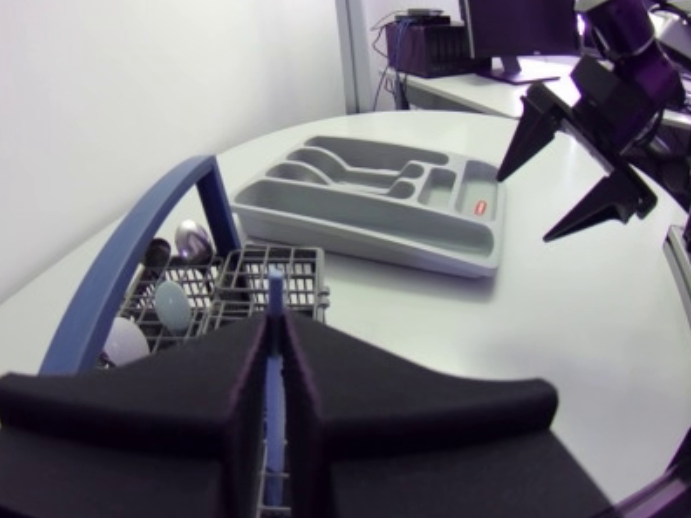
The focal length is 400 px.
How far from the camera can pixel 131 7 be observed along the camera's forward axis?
524mm

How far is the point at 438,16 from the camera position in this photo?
48.94 inches

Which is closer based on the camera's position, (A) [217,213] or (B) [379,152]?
(A) [217,213]

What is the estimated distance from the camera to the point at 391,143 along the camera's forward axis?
659mm

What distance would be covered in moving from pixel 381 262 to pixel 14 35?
60.9cm

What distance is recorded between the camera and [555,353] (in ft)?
1.14

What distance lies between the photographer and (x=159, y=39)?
60.8 cm

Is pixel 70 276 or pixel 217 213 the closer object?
pixel 217 213

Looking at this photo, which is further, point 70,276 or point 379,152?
point 379,152

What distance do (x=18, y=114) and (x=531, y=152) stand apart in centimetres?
65.6

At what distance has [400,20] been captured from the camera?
4.233ft

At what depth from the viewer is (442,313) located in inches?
16.01

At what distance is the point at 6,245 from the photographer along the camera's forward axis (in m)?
0.42

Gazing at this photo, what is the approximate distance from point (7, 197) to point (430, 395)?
62.1cm

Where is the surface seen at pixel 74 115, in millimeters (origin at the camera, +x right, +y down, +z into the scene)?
(-426, -223, 490)

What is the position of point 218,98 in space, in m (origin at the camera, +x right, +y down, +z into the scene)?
(-0.281, -0.364, 0.811)

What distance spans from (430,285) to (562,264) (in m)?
0.18
